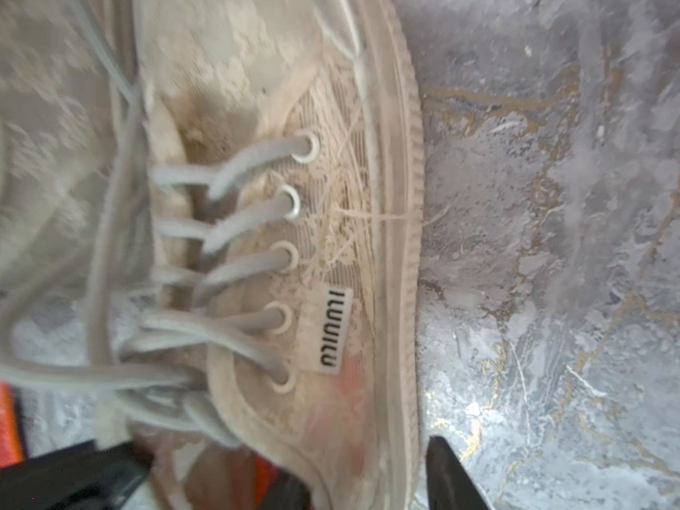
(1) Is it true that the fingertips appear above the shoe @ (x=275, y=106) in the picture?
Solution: no
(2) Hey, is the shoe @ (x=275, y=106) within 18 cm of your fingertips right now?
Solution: yes
